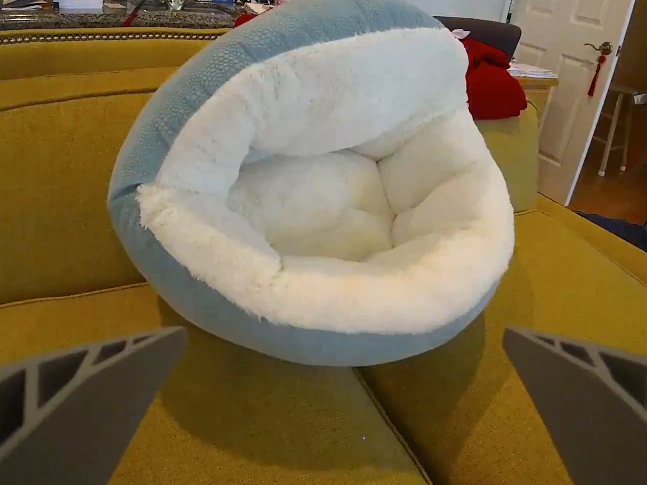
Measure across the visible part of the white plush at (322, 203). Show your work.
Physical size ≈ 24.4 cm
Edges: (277, 55), (362, 331)
Size in the image = sqrt((362 - 277)^2 + (331 - 55)^2) = 289 px
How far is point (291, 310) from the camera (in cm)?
38.8
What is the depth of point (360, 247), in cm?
59.9
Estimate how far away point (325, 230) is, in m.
0.599
